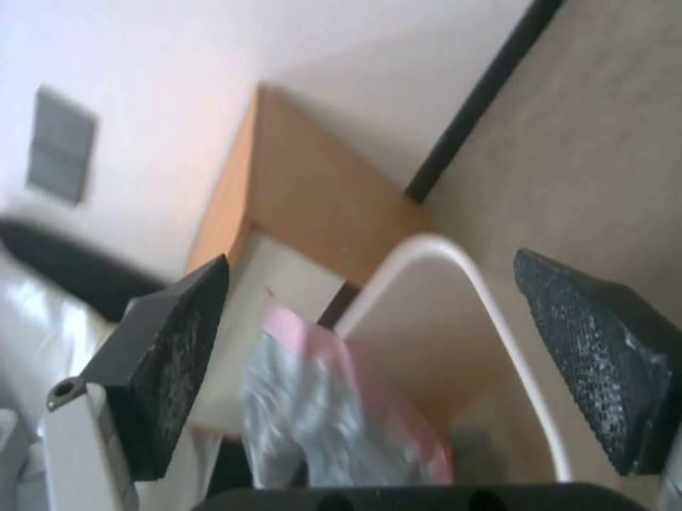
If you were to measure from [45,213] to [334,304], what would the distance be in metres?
0.687

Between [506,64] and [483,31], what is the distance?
0.080 metres

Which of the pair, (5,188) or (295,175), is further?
(5,188)

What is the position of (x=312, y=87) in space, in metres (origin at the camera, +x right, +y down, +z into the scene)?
(-0.060, -0.253, 0.694)

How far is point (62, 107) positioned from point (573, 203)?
0.916 meters

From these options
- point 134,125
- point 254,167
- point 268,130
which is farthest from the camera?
point 134,125

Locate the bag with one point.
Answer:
(319,411)

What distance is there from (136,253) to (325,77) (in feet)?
1.817

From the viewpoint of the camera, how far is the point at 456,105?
758mm

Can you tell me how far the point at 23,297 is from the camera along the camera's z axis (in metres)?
0.699

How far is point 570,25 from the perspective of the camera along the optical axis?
2.089 feet

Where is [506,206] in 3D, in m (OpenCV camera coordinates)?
(0.313, -0.068, 0.653)

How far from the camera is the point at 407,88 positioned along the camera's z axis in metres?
0.723

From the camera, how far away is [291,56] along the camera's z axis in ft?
2.157

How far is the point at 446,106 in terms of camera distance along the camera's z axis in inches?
29.78

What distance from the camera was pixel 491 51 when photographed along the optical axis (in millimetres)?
709

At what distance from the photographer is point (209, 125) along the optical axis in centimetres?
70.2

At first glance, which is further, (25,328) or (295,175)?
(25,328)
